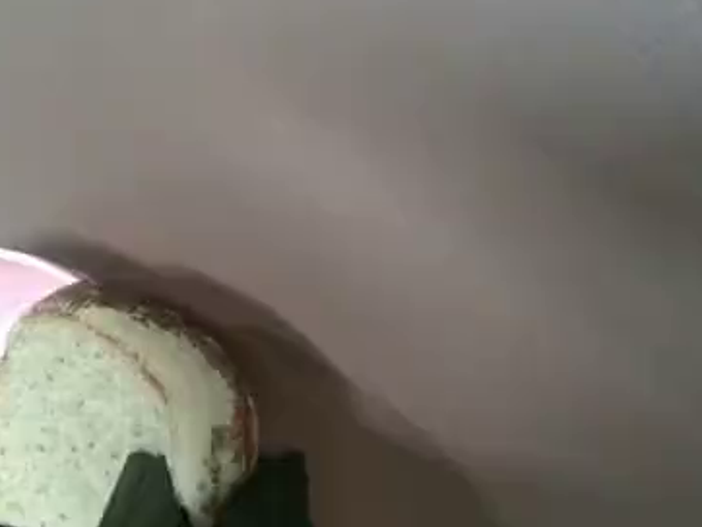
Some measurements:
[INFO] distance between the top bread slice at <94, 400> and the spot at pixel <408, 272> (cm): 8
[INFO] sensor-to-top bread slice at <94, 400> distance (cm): 16
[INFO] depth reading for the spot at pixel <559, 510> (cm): 17
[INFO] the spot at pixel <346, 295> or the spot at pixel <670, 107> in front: spot at pixel <670, 107>
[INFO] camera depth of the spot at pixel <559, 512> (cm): 17
